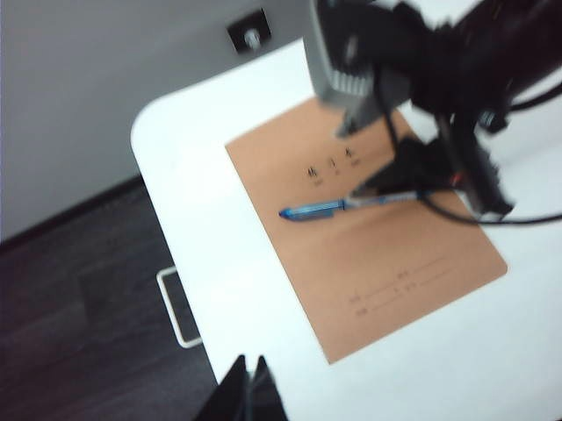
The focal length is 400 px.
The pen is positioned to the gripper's right.
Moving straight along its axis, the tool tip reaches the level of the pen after 280 millimetres.
